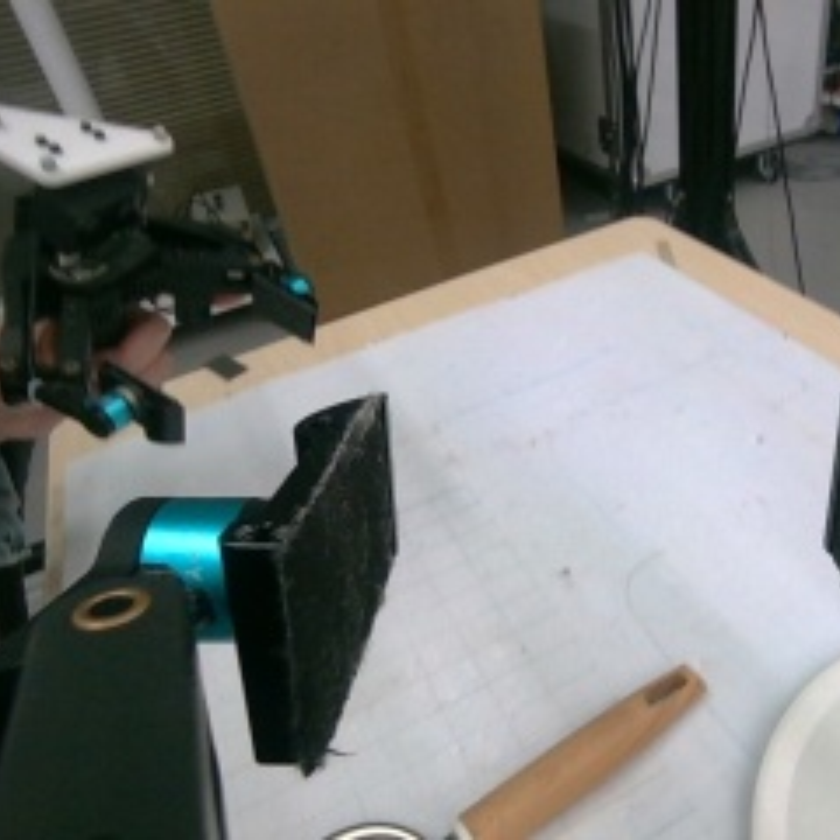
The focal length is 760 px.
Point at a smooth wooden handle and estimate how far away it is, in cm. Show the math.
Position in the image: (582, 761)
Opposite edges: (567, 736), (600, 781)
Span in pixels = sqrt((600 - 567)^2 + (781 - 736)^2) = 56 px
Actual span ≈ 2.1 cm
Depth = focal length * actual span / span in pixels = 760 * 2.1 / 56 = 28.5 cm
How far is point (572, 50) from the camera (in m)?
2.20
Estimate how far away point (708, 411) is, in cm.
50.2
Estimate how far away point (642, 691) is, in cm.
33.1
